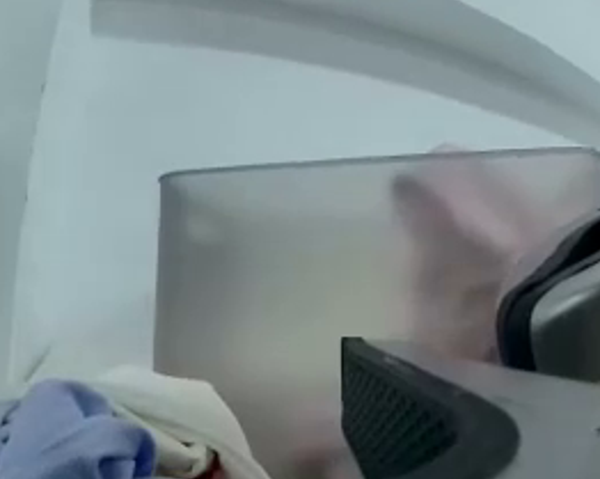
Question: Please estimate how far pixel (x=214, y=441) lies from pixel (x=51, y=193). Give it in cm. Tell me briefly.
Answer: distance from pixel (x=214, y=441) to pixel (x=51, y=193) is roughly 37.6 cm

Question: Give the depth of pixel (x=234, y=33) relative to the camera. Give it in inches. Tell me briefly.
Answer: The camera sees pixel (x=234, y=33) at a depth of 23.6 in.

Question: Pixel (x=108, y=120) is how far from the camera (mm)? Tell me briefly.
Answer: The distance from the camera to pixel (x=108, y=120) is 485 mm.

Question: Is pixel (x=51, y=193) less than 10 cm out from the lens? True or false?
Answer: false

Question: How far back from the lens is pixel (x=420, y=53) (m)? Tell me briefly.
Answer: From the viewpoint of this photo, pixel (x=420, y=53) is 0.825 m away.

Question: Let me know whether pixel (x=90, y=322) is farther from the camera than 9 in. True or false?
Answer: true

